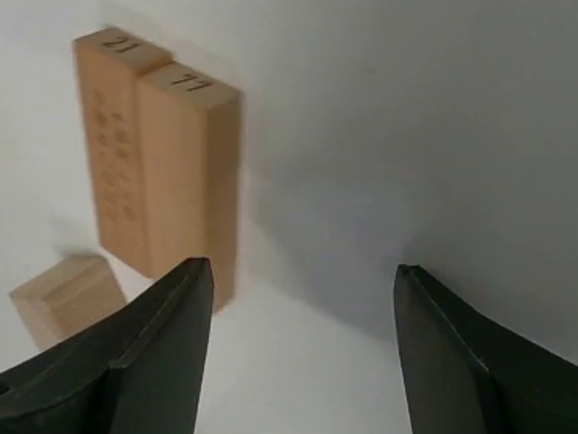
Moving sideways at a steady speed, the tan block at (x=112, y=57) would exit the picture quickest by heading which way, left or right?

left

If the two vertical halves of the frame changed places, would the tan block at (x=112, y=57) be found to the left of the centre line?

no

